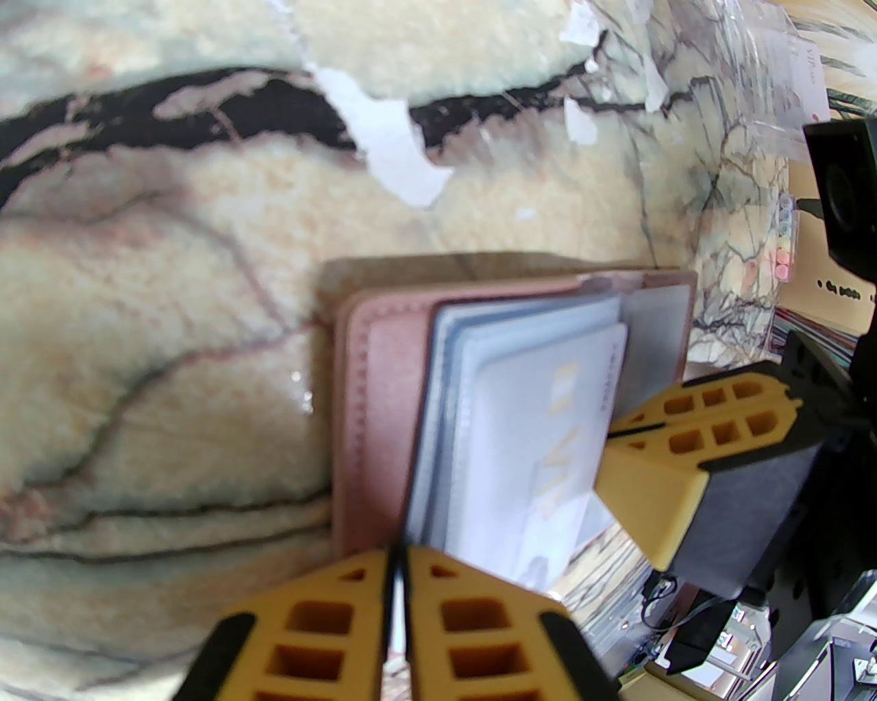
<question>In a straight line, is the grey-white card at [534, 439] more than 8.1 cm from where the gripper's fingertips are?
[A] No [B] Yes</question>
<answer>[A]</answer>
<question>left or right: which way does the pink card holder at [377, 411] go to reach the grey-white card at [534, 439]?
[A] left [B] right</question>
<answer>[B]</answer>
